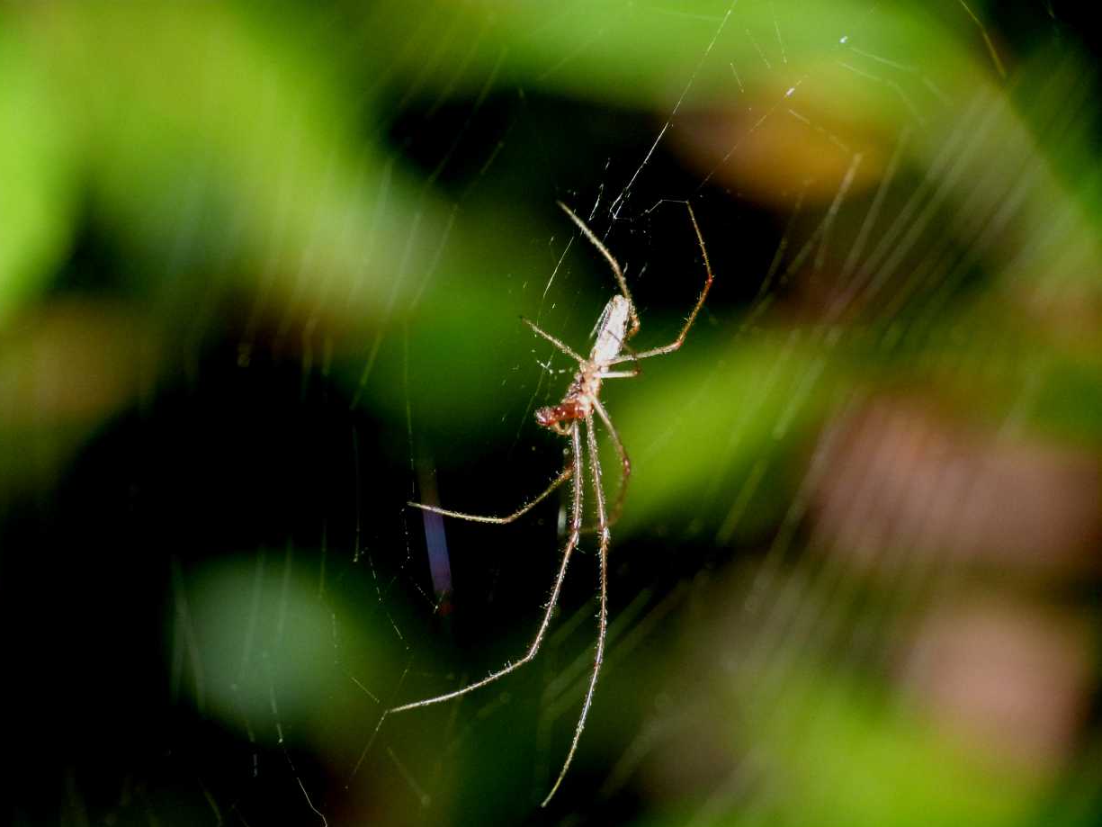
### what depth is the spider at
Report lengths in inches. Use a full sentence.
Seen from the camera, the spider lies at a depth of 2.2 inches.

### Distance from camera to point (988, 465): does it exceed 1 inch?
Yep.

### Where along the depth axis is point (1018, 139), counting from the camera, in inches? Use a full sentence.
The image puts point (1018, 139) at a depth of 2.1 inches.

### Would you say point (307, 398) sits under 0.87 inches away from the camera?
Nope.

### Could you work out the distance between point (307, 398) and the spider near (569, 427), in inches? Use a full sentence.
Measured in 3D, the distance from point (307, 398) to the spider near (569, 427) is 0.6 inches.

### Find the distance between point (231, 119) and the camera. Report lengths in inches. Use a full sentence.
The estimated depth of point (231, 119) from the camera is 1.6 inches.

### Calculate the distance from point (1018, 139) to point (988, 465). Report lengths in inches. Use a full sentence.
Point (1018, 139) and point (988, 465) are 0.7 inches apart.

